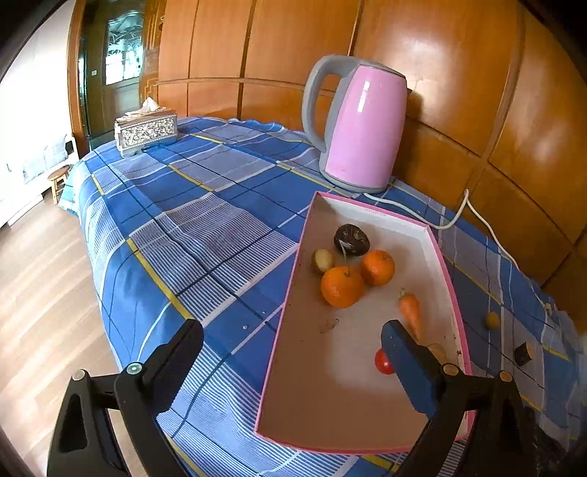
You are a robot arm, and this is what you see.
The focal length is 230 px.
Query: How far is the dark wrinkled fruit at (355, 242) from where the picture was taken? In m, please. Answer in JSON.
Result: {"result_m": 0.252}
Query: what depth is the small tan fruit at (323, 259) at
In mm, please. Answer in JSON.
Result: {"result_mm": 225}
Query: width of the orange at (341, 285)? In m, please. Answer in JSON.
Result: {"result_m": 0.039}
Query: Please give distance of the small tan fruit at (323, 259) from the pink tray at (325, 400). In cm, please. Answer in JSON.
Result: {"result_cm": 13.3}
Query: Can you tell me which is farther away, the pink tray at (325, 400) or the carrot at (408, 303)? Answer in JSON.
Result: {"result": "carrot"}
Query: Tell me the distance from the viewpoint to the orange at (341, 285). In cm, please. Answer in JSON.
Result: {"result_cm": 19.3}
